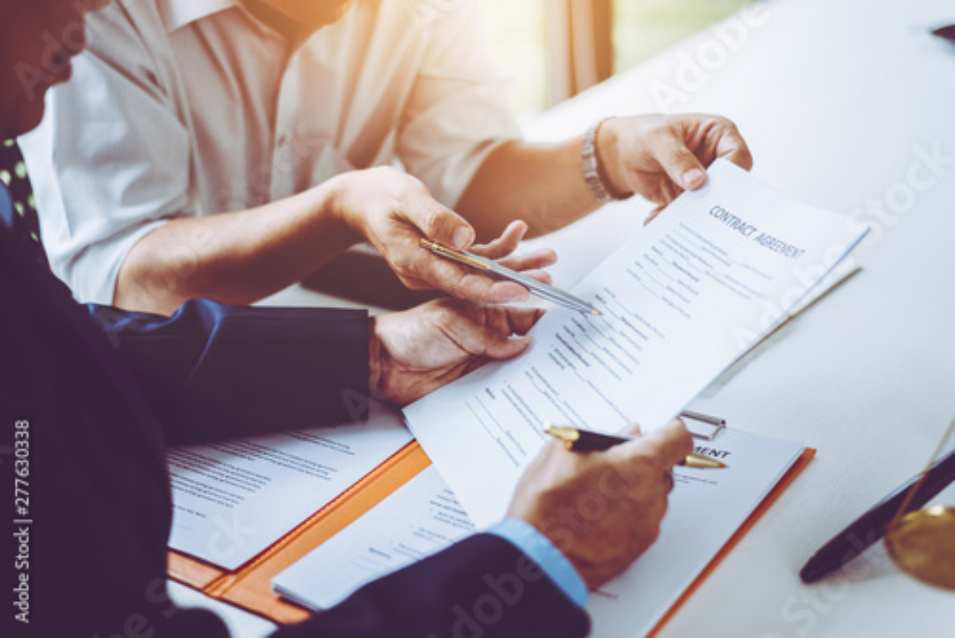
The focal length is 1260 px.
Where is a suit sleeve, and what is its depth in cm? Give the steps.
Pixel: (245, 365)
Edge pixels: (121, 354), (367, 375)
Size in pixels = sqrt((367 - 121)^2 + (375 - 354)^2) = 247 px
Real size ≈ 17.7 cm
Depth = focal length * real size / size in pixels = 1260 * 17.7 / 247 = 90.3 cm
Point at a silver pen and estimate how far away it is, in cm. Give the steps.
Pixel: (512, 276)
Edge pixels: (421, 239), (600, 314)
Size in pixels = sqrt((600 - 421)^2 + (314 - 239)^2) = 194 px
Real size ≈ 13.3 cm
Depth = focal length * real size / size in pixels = 1260 * 13.3 / 194 = 86.4 cm
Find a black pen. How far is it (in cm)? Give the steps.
Pixel: (612, 440)
Edge pixels: (545, 430), (726, 467)
Size in pixels = sqrt((726 - 545)^2 + (467 - 430)^2) = 185 px
Real size ≈ 10.8 cm
Depth = focal length * real size / size in pixels = 1260 * 10.8 / 185 = 73.6 cm
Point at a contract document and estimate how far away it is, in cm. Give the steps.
Pixel: (635, 333)
Edge pixels: (440, 470), (826, 211)
Size in pixels = sqrt((826 - 440)^2 + (470 - 211)^2) = 465 px
Real size ≈ 29.9 cm
Depth = focal length * real size / size in pixels = 1260 * 29.9 / 465 = 81.0 cm
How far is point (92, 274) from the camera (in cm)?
110.4
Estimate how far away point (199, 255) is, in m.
1.090
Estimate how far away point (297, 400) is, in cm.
89.3
